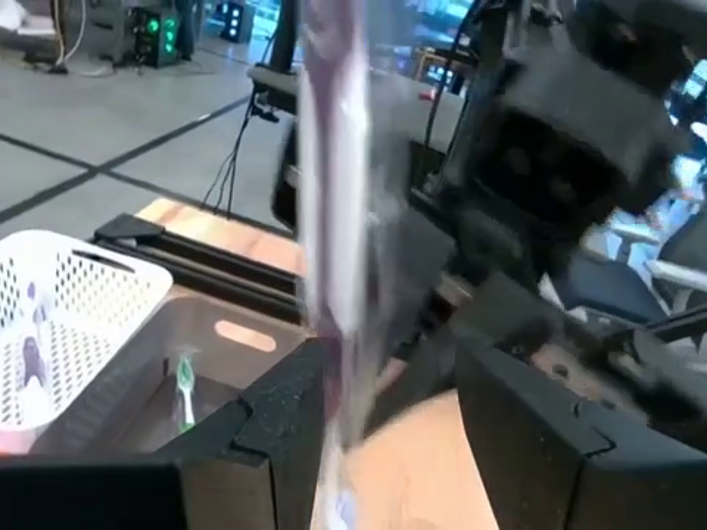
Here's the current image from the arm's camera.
[INFO] shallower of point (651, 420) and point (523, 493): Point (523, 493).
[INFO] point (501, 234)-point (421, 440) closer to camera: Point (501, 234).
[INFO] Euclidean point (486, 177)–point (553, 271): 4.4 cm.
[INFO] point (486, 177) range from camera: 17.9 cm.
